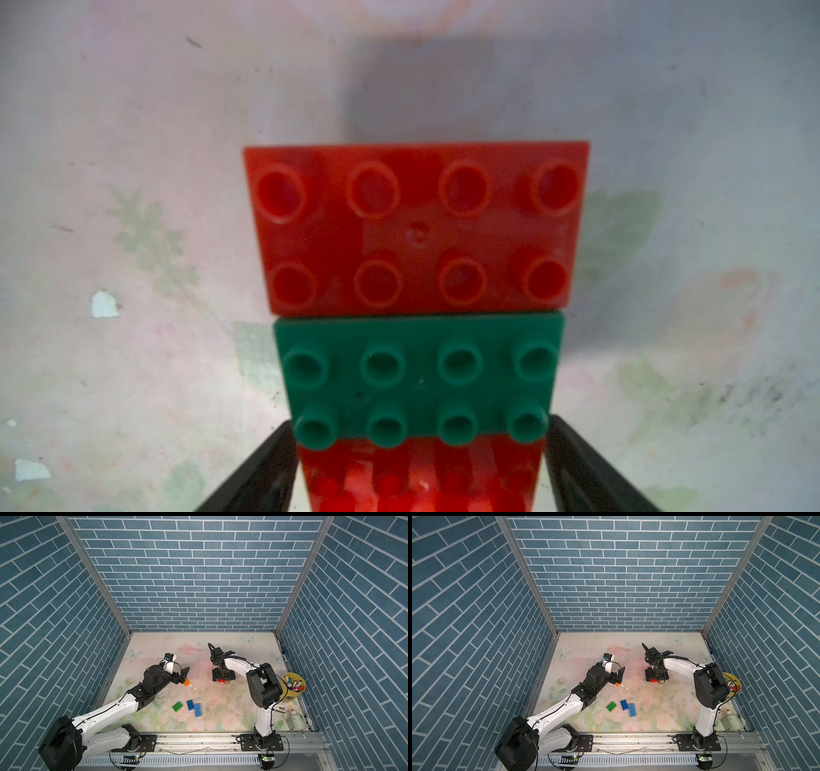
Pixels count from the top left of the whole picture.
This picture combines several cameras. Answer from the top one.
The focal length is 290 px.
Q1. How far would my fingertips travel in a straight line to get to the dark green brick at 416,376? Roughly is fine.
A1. Roughly 4 centimetres.

